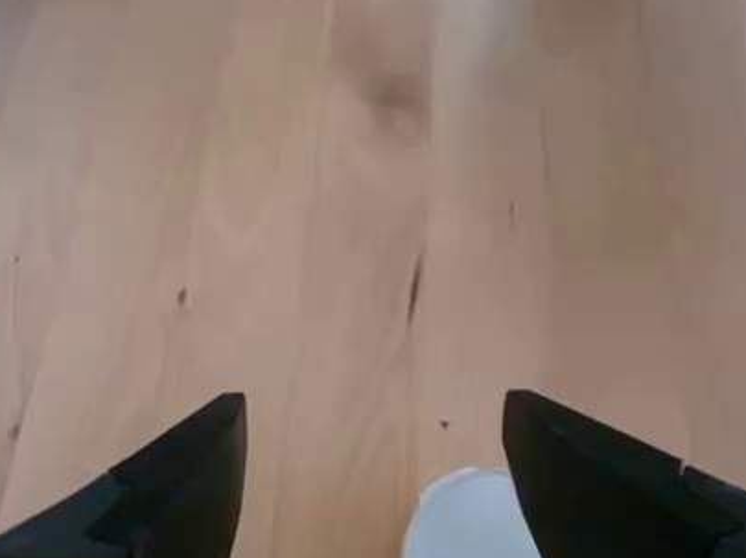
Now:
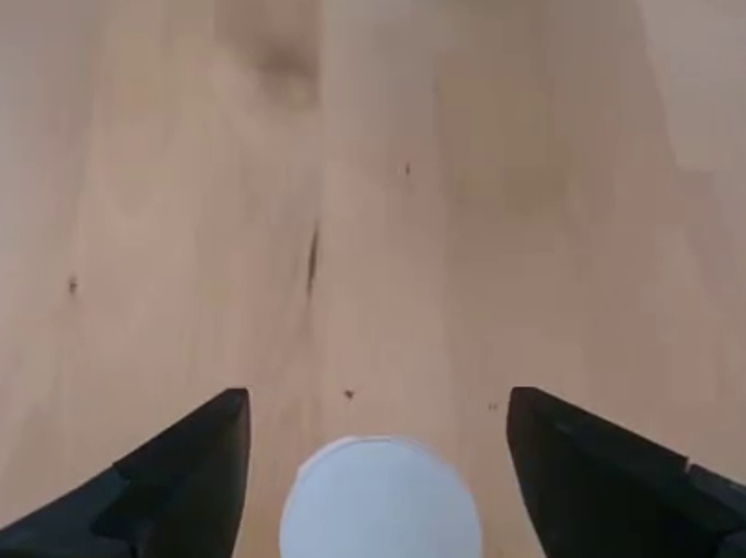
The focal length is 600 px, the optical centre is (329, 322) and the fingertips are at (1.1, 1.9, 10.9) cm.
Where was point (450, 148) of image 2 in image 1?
[555, 191]
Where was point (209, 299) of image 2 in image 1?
[311, 319]
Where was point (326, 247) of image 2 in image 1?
[428, 278]
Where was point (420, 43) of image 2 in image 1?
[532, 87]
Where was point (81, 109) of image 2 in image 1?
[198, 128]
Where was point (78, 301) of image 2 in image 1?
[186, 311]
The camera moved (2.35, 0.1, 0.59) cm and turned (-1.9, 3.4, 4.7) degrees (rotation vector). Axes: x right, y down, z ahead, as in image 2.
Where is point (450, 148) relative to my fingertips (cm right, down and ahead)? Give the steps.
Same point in image 1: (555, 191)
Lens distortion: small
Without the rotation = (555, 191) rotated by (1.9, -3.4, -4.7) degrees = (505, 156)
Disparity in x = 505 - 450 = 55 px
Pixels from centre = 505 - 329 = 176 px
Depth = (focal length * move right - pixels from centre * move ahead) / disparity = (600 * 2.35 - 176 * 0.59) / 55 = (1410 - 103.84) / 55 = 1306.16 / 55 = 23.7 cm
Right of the camera = (x - centre x) * depth / focal length = (450 - 329) * 23.7 / 600 = 4.8 cm
Down from the camera = (y - centre y) * depth / focal length = (148 - 322) * 23.7 / 600 = -6.9 cm
From the fingertips = (right, down, depth) - fingertips = (4.8, -6.9, 23.7) - (1.1, 1.9, 10.9) = (3.7, -8.8, 12.8) cm
Between the fingers? no
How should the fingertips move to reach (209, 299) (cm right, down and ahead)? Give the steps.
Same point in image 1: (311, 319)
Lens distortion: small
Without the rotation = (311, 319) rotated by (1.9, -3.4, -4.7) degrees = (274, 302)
Disparity in x = 274 - 209 = 65 px
Pixels from centre = 274 - 329 = -55 px
Depth = (focal length * move right - pixels from centre * move ahead) / disparity = (600 * 2.35 - (-55) * 0.59) / 65 = (1410 - (-32.45)) / 65 = 1442.45 / 65 = 22.2 cm
Right of the camera = (x - centre x) * depth / focal length = (209 - 329) * 22.2 / 600 = -4.4 cm
Down from the camera = (y - centre y) * depth / focal length = (299 - 322) * 22.2 / 600 = -0.9 cm
From the fingertips = (right, down, depth) - fingertips = (-4.4, -0.9, 22.2) - (1.1, 1.9, 10.9) = (-5.5, -2.8, 11.3) cm
Between the fingers? no
